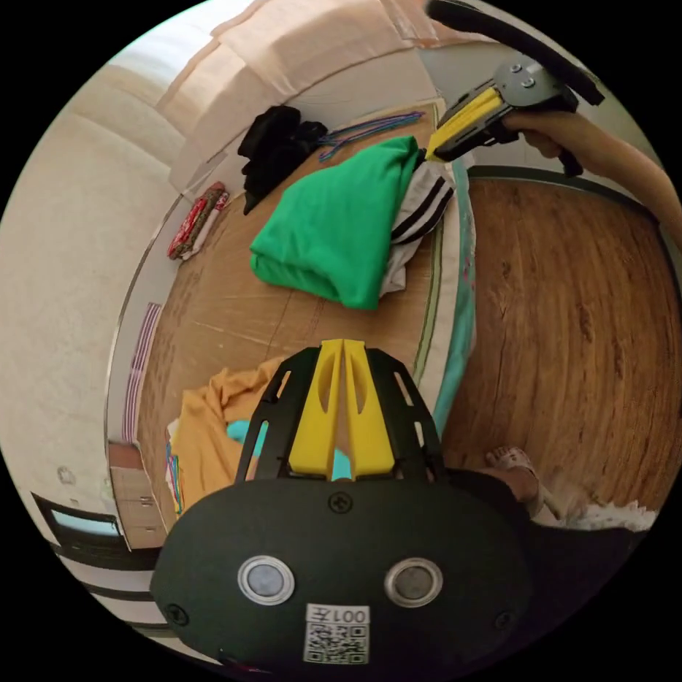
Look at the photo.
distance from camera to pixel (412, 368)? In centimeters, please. 28.9
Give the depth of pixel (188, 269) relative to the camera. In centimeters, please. 113.3
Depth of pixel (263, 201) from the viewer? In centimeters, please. 77.0
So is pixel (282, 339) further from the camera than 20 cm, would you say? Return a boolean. True
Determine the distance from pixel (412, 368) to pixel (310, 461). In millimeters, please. 256
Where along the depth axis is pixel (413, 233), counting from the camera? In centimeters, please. 27.6
